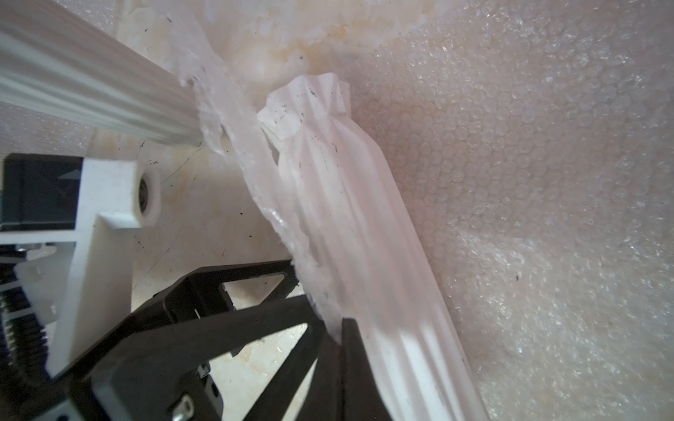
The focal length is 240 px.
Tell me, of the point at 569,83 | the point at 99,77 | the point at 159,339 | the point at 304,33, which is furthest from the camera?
the point at 304,33

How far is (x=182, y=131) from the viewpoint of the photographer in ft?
0.694

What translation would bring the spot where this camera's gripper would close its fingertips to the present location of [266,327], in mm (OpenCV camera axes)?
(-32, -1, 8)

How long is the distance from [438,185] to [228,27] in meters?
0.253

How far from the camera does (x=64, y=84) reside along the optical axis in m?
0.131

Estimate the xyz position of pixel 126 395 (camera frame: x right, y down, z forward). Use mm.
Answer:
(-68, 56, 75)

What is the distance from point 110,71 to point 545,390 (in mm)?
366

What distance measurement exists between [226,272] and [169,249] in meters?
0.113

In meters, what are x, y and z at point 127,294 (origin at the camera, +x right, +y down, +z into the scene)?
(-0.117, 0.045, 0.130)

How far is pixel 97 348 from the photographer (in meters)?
0.099

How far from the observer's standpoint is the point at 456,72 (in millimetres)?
196

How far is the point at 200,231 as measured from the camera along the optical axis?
0.242 metres

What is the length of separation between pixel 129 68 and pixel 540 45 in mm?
302

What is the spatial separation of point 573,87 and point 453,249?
14.7 cm

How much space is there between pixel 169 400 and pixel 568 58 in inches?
12.10

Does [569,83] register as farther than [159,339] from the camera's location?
Yes

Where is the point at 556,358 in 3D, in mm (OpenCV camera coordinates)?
(165, 106, 178)

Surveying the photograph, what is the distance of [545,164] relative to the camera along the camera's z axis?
181 mm

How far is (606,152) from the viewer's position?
6.88 inches

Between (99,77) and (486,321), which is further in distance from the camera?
(486,321)

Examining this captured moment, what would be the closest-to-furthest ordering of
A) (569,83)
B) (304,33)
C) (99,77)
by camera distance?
(99,77) → (569,83) → (304,33)

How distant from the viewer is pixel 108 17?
0.271m

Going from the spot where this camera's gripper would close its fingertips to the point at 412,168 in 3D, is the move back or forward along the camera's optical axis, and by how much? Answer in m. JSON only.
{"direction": "forward", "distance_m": 0.105}

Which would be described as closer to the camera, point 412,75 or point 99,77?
point 99,77

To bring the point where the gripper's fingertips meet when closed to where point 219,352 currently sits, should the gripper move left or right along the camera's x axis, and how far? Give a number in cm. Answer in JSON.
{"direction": "left", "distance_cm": 4.7}

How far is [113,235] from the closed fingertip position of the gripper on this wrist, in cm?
12.4

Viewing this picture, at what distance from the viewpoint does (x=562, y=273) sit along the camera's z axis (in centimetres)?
17.8
